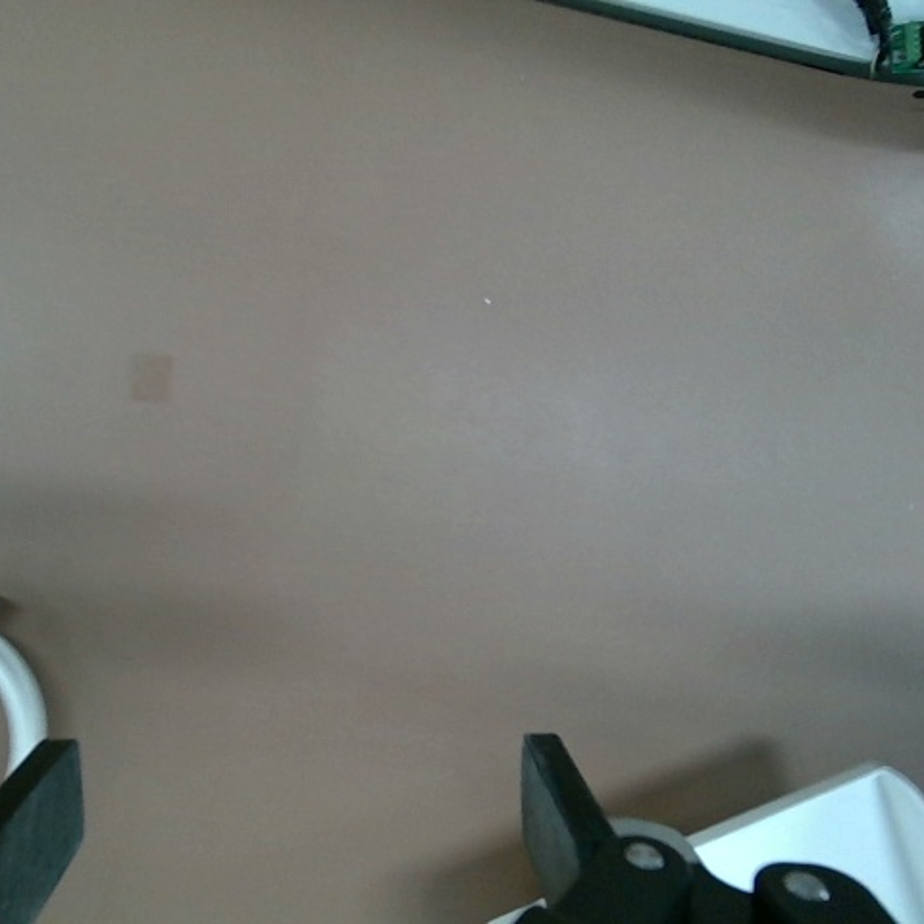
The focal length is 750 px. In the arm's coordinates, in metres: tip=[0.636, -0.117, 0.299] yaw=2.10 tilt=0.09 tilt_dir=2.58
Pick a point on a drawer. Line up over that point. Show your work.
Drawer: pixel (838, 838)
Going straight down, the gripper lands at: (299, 547)
Gap right in the image ≈ 0.309 m
Gap up in the image ≈ -0.171 m
Image right, in the arm's axes = (cos(yaw), sin(yaw)) = (cos(2.10), sin(2.10)) = (-0.505, 0.863)
Image up, in the arm's axes = (-sin(yaw), cos(yaw)) = (-0.863, -0.505)
Move = gap right × image right + gap up × image up = 0.309 × (-0.505, 0.863) + (-0.171) × (-0.863, -0.505) = (-0.008, 0.353) m
Goal = tip + move = (0.636, -0.117) + (-0.008, 0.353) = (0.628, 0.236) m
Length of the move = √((-0.008)² + 0.353²) = 0.353 m
Lined up already (within 0.02 m)? 0.353 ≥ 0.02, so no
